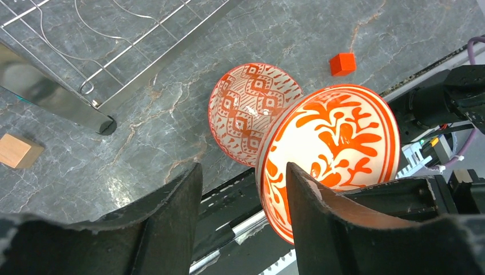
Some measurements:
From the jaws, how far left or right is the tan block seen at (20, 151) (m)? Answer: Left: 0.215 metres
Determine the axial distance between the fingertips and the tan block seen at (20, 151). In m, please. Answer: Roughly 0.061 metres
